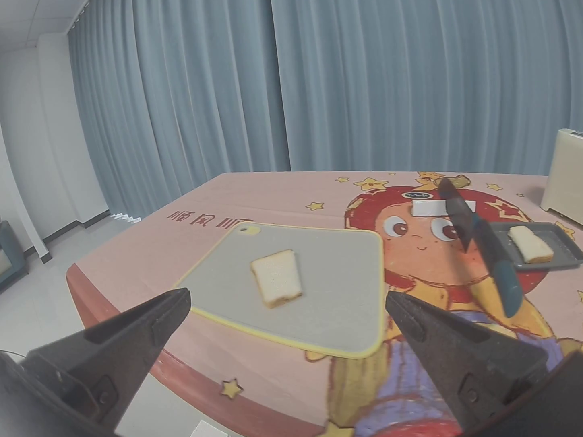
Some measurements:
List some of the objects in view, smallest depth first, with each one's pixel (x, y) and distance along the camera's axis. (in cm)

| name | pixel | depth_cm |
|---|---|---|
| gray cutting board | [340, 312] | 19.2 |
| white bread slice | [277, 275] | 24.4 |

